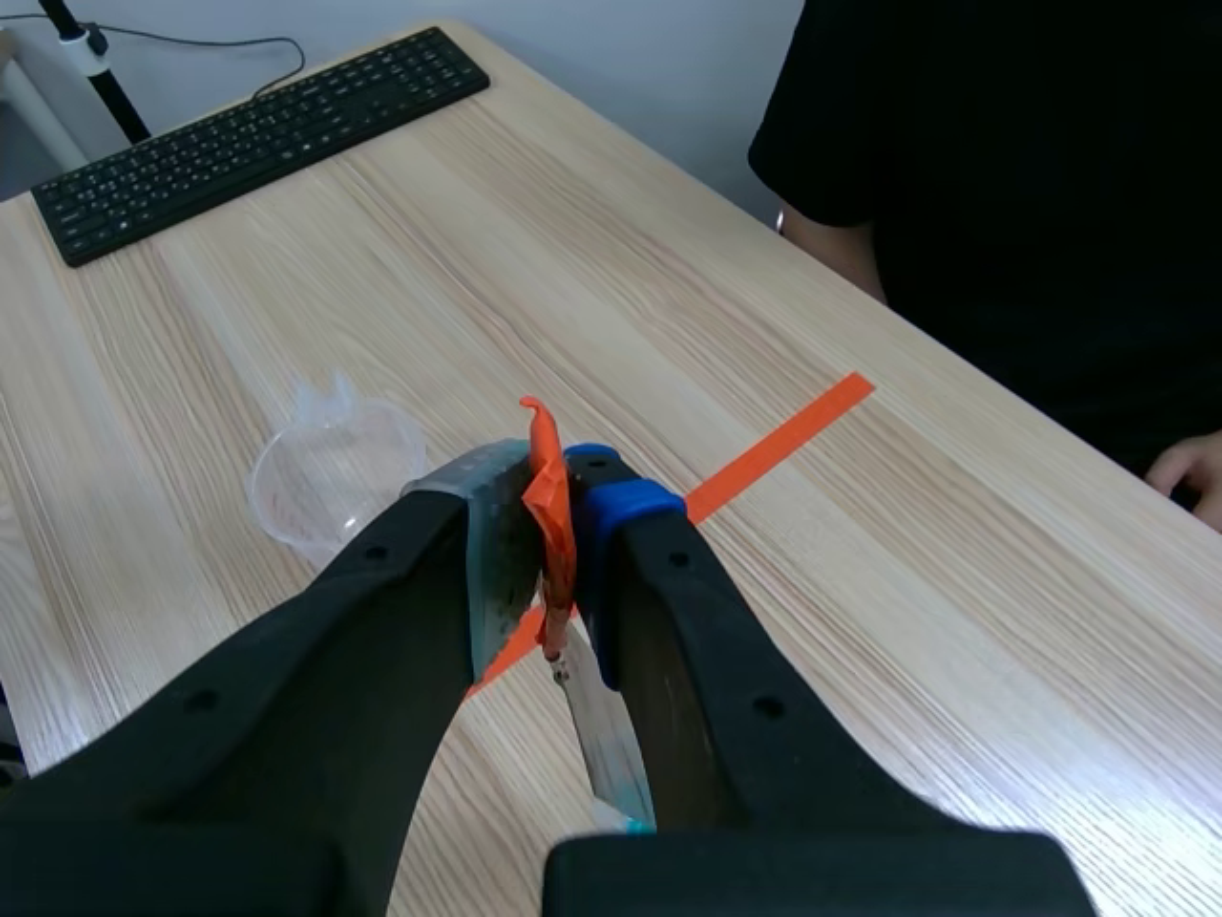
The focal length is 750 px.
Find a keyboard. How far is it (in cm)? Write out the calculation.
Location: (251, 134)
Endpoints: (49, 229), (465, 53)
Apparent size = √((465 − 49)² + (229 − 53)²) = 452 px
Actual size ≈ 42.1 cm
Depth = focal length × actual size / apparent size = 750 × 42.1 / 452 = 69.9 cm
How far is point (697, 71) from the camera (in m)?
0.88
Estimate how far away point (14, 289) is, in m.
0.62
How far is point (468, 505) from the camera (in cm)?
10.2
